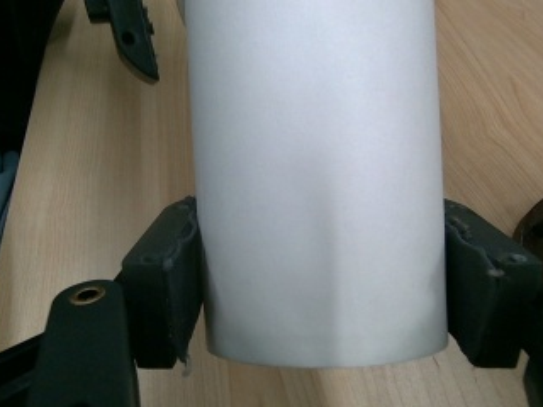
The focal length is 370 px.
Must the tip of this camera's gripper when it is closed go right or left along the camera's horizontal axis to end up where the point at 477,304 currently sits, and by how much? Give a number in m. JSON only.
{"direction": "right", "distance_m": 0.029}

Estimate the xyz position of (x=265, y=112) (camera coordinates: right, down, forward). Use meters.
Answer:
(-0.001, -0.018, 0.073)

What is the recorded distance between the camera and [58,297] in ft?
0.22

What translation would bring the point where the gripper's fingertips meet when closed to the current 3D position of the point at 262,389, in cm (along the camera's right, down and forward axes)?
(-1.6, 7.3, 4.8)

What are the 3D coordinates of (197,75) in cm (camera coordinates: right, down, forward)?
(-1.6, -2.9, 8.3)

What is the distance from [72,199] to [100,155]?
0.118 feet

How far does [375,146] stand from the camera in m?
0.07

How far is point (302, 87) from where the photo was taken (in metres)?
0.07

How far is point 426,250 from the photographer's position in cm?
7.6

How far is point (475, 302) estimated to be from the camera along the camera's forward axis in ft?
0.23

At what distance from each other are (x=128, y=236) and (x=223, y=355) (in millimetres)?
147

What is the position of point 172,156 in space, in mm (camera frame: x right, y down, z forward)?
(-64, -30, 240)

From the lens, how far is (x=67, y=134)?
258 millimetres

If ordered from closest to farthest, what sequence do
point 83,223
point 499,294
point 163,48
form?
point 499,294
point 83,223
point 163,48

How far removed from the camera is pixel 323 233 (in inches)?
2.82

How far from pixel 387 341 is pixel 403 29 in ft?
0.21

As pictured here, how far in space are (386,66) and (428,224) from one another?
3.4cm

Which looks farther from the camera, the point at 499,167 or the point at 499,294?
the point at 499,167

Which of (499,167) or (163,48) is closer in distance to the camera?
(499,167)

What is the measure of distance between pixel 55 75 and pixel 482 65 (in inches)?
13.23

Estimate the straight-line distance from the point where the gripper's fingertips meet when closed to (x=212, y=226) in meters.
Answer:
0.04

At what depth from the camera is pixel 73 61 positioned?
306 mm

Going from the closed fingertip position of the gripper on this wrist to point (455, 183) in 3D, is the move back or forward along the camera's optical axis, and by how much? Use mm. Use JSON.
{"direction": "forward", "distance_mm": 104}

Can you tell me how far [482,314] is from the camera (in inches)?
2.75

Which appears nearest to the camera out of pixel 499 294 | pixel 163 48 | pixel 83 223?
pixel 499 294

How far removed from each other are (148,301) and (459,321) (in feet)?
0.21
